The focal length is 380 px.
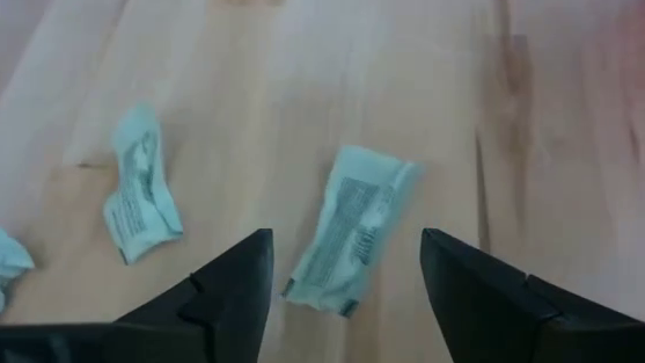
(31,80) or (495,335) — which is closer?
(495,335)

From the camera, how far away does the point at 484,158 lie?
142 mm

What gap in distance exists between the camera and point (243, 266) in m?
0.078

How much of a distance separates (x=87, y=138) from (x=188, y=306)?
0.138 m

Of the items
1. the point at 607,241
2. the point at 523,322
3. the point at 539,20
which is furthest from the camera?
the point at 539,20

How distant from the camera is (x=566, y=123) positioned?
14.4 centimetres

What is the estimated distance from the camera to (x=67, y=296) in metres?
0.137

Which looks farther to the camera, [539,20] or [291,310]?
[539,20]

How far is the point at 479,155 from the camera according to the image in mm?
143

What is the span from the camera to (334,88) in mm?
162

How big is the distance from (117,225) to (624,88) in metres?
0.203

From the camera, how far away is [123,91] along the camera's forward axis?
0.571ft

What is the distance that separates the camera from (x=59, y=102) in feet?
0.576

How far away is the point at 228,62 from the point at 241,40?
1.4 cm

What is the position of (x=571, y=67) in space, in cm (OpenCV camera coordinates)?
(10.1, -4.6, 15.4)

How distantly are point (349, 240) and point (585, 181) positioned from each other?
87mm

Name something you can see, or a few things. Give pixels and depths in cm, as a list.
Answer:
- wrapper (352,229): 13.0 cm

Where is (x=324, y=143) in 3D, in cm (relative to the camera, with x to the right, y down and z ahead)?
(0.1, -1.5, 15.2)
